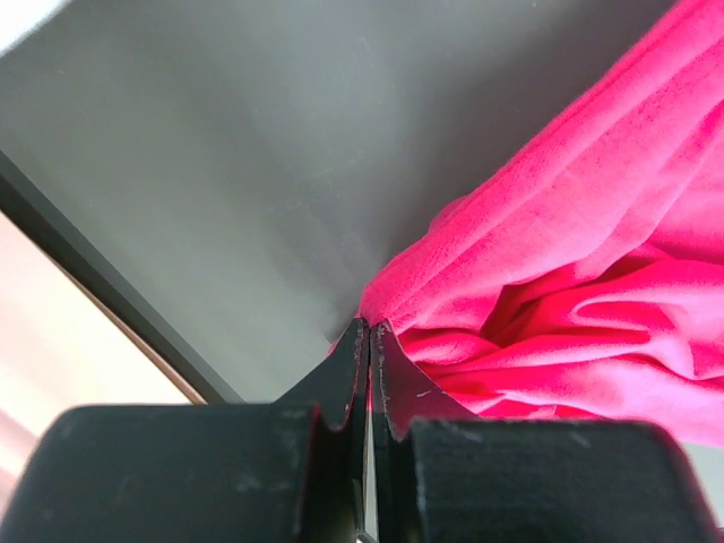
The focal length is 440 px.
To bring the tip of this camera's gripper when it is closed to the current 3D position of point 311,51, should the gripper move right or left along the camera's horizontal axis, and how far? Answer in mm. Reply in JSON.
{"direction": "left", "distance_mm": 22}

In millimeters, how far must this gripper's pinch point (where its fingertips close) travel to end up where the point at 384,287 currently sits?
15

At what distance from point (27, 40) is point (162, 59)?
0.176 ft

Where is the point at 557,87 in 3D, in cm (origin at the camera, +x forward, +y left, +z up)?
(15.9, -6.9, 6.7)

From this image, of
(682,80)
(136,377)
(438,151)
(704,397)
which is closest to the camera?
(682,80)

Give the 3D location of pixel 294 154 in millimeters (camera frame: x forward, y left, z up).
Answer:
(186, 31, 50)

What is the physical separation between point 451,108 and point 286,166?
0.237 ft

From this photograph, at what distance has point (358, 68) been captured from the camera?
0.164 m

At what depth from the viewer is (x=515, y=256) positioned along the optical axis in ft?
0.544

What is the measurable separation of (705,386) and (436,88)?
7.31 inches

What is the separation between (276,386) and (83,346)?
0.353 feet

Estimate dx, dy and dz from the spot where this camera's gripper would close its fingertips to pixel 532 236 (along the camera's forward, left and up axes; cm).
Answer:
(1.2, -5.9, 3.2)

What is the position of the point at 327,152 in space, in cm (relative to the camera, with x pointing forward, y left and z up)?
(18.4, 1.7, 5.0)

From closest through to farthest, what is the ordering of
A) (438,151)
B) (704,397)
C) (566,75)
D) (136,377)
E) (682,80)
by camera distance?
1. (682,80)
2. (566,75)
3. (438,151)
4. (704,397)
5. (136,377)

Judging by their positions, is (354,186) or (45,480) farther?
(354,186)

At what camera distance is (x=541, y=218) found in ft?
0.518

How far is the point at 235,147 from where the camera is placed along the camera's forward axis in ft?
0.613

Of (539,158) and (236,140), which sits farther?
(236,140)

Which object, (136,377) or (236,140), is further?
(136,377)

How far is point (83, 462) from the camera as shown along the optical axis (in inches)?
1.26

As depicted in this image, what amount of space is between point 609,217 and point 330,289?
0.128 meters

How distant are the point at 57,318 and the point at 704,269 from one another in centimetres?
29.5

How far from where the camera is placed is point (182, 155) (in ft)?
0.629

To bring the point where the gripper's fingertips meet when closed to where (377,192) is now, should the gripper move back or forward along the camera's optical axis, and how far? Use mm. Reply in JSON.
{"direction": "forward", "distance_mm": 42}

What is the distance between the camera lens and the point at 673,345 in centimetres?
18.6

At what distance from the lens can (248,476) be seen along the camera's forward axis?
31 mm

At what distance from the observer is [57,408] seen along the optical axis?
251 millimetres
